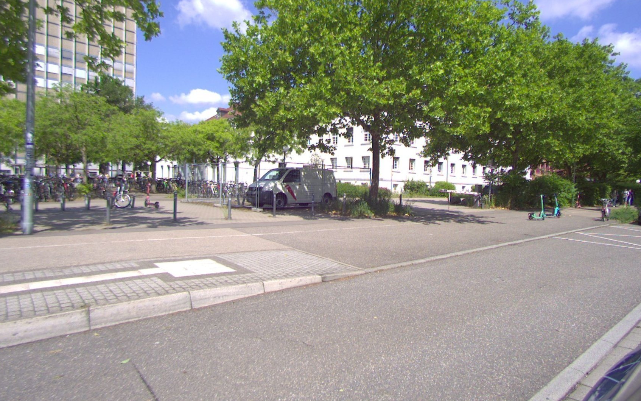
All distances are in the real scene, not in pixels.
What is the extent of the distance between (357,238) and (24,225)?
319 inches

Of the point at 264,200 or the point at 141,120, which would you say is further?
the point at 141,120

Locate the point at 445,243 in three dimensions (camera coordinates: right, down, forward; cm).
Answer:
(302, 101, 921)

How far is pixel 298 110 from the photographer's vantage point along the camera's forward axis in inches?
469

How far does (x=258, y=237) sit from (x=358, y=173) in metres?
33.1

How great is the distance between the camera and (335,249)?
7810 millimetres

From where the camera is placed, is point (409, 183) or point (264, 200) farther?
point (409, 183)

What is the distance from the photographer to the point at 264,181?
16845 mm

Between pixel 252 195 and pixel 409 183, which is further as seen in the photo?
pixel 409 183

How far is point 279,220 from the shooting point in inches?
470

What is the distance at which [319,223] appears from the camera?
11.7 metres

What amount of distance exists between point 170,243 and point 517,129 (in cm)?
2521

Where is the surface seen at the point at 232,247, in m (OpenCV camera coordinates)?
(-1.69, 0.86, 7.16)

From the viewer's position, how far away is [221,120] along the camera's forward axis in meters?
31.3

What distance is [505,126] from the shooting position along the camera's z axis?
23.4m

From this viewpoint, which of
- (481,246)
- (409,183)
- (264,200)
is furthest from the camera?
(409,183)

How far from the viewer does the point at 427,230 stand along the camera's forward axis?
459 inches

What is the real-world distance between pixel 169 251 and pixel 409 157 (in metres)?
37.6

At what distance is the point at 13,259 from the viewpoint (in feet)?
17.4

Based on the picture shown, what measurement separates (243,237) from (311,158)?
35.3 metres

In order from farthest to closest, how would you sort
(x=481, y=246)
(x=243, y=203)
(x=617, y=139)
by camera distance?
1. (x=617, y=139)
2. (x=243, y=203)
3. (x=481, y=246)

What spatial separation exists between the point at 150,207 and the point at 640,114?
35546 millimetres

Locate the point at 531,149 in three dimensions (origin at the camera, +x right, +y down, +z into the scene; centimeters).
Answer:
(1655, -388, 2981)
